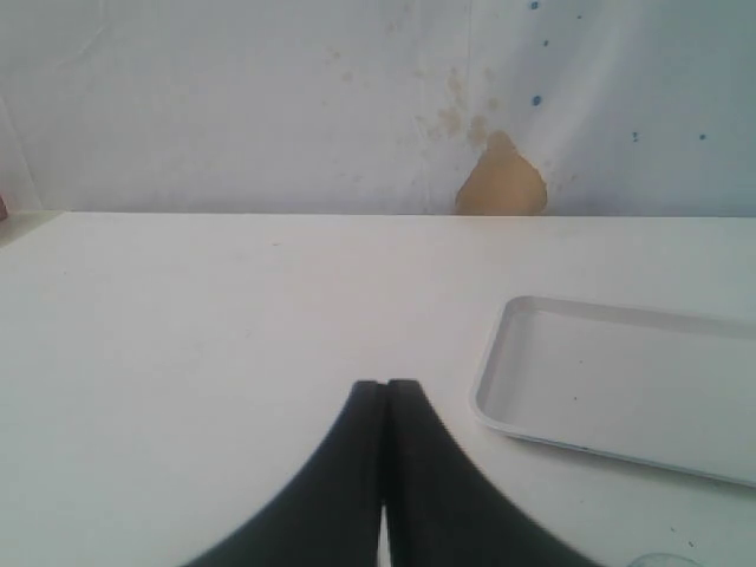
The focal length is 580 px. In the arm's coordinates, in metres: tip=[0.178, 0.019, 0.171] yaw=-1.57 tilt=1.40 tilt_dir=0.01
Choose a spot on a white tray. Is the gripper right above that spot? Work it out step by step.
White tray: at (623, 383)
Where the gripper would land: below the image
Gap right in the image ≈ 0.168 m
Gap up in the image ≈ 0.233 m
Image right, in the arm's axes = (cos(yaw), sin(yaw)) = (cos(-1.57), sin(-1.57)) = (0.001, -1.000)
Image up, in the arm's axes = (-sin(yaw), cos(yaw)) = (1.000, 0.001)
Move = gap right · image right + gap up · image up = 0.168 · (0.001, -1.000) + 0.233 · (1.000, 0.001) = (0.233, -0.168) m
Target = tip + move = (0.178, 0.019) + (0.233, -0.168) = (0.411, -0.149) m
Distance to move = √(0.233² + (-0.168)²) = 0.287 m
Lined up (within 0.02 m)? 0.287 ≥ 0.02, so no
